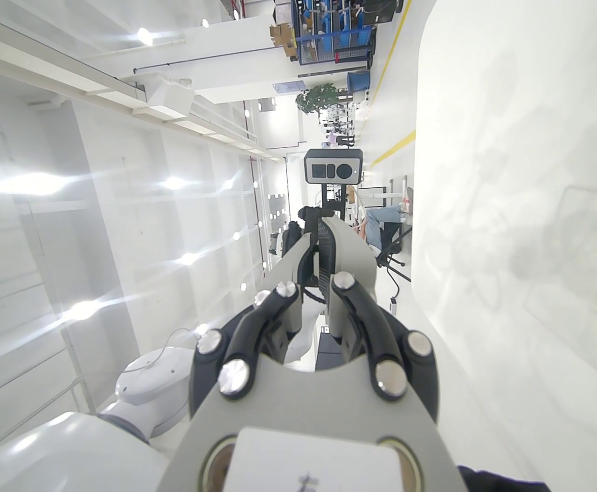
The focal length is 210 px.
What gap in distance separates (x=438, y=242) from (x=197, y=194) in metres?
6.10

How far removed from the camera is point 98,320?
3.70 meters

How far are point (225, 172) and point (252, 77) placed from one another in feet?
9.03

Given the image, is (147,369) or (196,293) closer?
(147,369)

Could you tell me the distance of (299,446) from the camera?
0.156 feet

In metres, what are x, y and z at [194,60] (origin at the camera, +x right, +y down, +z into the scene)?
(-2.592, -3.613, 4.421)

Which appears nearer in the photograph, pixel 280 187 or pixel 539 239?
pixel 539 239

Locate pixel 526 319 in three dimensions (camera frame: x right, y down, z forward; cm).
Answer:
(19.9, 8.6, 19.7)

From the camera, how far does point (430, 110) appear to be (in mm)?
401

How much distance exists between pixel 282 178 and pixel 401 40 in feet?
17.78

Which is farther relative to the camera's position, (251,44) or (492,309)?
(251,44)

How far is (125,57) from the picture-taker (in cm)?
417.8

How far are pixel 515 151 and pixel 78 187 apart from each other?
543.2 centimetres

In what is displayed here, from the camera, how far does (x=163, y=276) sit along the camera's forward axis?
4444mm

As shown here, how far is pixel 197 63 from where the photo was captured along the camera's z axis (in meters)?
4.47

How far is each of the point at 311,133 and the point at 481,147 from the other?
7.42 meters

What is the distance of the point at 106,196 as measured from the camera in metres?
3.73

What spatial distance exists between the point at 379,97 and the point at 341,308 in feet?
16.00

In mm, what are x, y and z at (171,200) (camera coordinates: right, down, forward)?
(-3322, -673, 4752)

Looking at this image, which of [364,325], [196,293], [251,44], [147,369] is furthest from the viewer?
[196,293]

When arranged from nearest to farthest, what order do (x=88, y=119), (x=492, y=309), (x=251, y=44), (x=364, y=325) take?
(x=364, y=325)
(x=492, y=309)
(x=88, y=119)
(x=251, y=44)

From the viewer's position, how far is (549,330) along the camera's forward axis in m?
0.17

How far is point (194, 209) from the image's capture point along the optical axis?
526.0 cm
